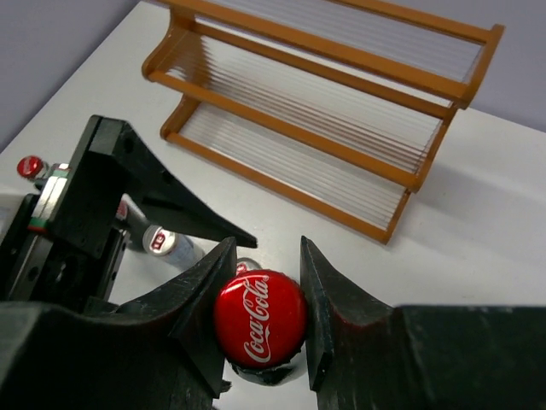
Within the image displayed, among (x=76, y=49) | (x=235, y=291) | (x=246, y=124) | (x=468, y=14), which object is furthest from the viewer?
(x=76, y=49)

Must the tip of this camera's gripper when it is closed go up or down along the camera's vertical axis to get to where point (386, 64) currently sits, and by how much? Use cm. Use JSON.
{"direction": "up", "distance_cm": 17.1}

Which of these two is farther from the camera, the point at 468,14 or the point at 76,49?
the point at 76,49

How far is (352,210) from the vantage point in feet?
2.005

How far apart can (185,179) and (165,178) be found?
496 millimetres

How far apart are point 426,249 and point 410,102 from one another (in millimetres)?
248

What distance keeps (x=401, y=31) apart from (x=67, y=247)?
1.373ft

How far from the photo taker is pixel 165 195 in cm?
18.8

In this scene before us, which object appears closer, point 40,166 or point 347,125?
point 40,166

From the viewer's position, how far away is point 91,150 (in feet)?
0.504

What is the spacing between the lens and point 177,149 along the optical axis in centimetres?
70.2

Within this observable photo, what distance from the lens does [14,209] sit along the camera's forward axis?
13.9 centimetres

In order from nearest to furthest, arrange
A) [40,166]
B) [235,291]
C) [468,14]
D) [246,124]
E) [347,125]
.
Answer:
[235,291], [40,166], [468,14], [347,125], [246,124]

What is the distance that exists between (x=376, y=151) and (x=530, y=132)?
0.299 meters

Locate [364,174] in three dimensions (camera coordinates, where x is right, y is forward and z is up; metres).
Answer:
(0.160, 0.635, 0.055)

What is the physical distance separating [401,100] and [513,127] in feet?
0.997

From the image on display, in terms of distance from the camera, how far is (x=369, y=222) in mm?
600

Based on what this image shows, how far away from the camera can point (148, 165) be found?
6.99 inches

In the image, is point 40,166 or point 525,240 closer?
point 40,166

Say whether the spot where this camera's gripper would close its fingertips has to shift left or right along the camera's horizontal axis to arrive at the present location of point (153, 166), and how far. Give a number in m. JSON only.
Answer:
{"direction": "left", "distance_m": 0.063}

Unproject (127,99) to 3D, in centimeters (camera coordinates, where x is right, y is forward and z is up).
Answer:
(-35.1, 76.9, 24.0)

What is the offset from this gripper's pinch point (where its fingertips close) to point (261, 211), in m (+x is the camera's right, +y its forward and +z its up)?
(-0.029, 0.479, 0.004)

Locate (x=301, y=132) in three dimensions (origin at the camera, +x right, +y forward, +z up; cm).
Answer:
(3.2, 49.9, 10.5)

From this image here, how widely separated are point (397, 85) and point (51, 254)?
549 mm

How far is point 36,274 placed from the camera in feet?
0.466

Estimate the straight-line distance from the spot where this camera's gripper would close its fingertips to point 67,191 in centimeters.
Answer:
9.1

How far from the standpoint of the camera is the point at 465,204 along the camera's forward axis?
596mm
